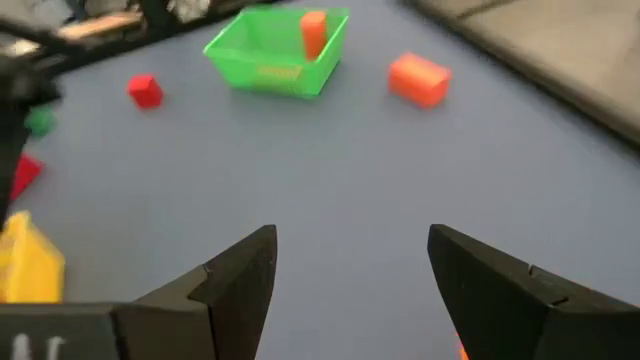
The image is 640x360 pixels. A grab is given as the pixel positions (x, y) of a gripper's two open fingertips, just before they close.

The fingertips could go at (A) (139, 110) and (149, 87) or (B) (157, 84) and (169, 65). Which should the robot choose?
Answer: A

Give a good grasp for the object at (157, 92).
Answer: [[126, 100], [172, 94]]

